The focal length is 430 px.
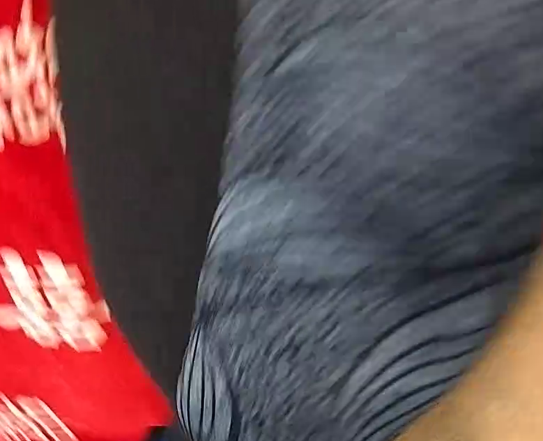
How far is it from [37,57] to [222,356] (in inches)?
16.52

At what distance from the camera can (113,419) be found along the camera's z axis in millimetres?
806

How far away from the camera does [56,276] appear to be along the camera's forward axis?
0.556m

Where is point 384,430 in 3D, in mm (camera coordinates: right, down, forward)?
(27, 48, 89)

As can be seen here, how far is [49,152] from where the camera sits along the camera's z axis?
0.463m

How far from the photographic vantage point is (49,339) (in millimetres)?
633

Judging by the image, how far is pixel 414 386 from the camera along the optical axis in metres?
0.082

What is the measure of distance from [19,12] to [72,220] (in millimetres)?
278

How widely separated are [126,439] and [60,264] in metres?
0.566

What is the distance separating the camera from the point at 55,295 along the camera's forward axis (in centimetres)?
57.7

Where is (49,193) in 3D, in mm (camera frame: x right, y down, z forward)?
(-274, -47, 491)

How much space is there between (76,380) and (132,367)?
12.5 cm

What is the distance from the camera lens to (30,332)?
61.5 cm

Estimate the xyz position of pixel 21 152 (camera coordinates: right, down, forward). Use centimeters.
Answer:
(-29.1, -9.8, 45.0)

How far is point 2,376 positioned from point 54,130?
1.748 ft

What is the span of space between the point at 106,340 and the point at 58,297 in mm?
120

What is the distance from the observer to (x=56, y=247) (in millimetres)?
532

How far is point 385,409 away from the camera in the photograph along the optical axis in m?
0.086
